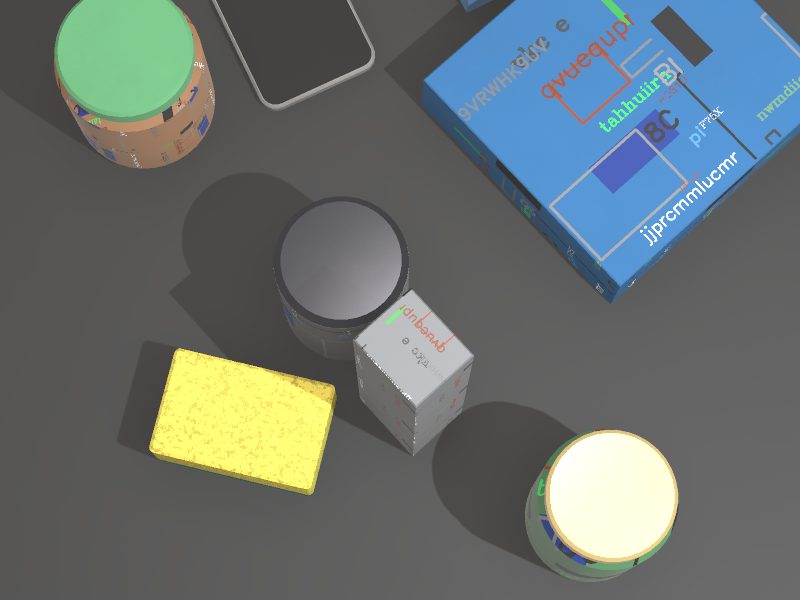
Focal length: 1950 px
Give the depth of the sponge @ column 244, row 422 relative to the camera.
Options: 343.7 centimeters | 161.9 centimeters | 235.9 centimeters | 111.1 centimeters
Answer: 111.1 centimeters
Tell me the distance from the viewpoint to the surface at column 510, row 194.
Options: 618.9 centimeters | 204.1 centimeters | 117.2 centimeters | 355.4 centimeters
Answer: 117.2 centimeters
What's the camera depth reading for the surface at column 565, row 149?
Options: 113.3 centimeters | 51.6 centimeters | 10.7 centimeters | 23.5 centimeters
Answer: 113.3 centimeters
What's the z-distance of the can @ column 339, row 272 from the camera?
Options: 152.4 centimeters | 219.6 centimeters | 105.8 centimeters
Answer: 105.8 centimeters
